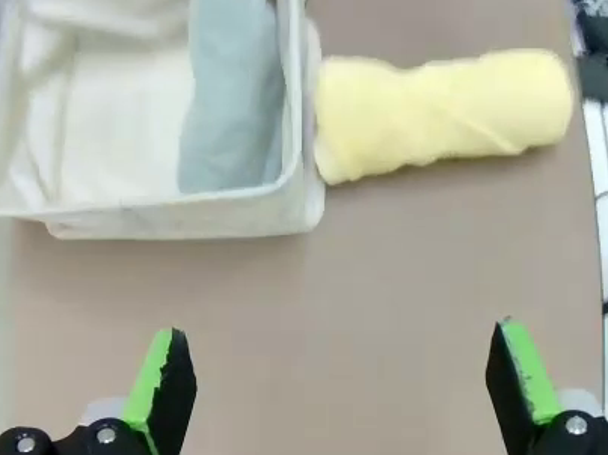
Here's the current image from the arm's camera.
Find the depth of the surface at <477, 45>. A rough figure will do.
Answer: Roughly 52 centimetres.
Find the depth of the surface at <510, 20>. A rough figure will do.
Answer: Roughly 52 centimetres.
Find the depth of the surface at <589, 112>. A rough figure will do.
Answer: Roughly 64 centimetres.
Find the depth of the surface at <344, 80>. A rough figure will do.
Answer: Roughly 44 centimetres.
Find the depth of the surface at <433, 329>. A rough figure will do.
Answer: Roughly 48 centimetres.
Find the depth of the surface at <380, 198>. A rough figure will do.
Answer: Roughly 50 centimetres.
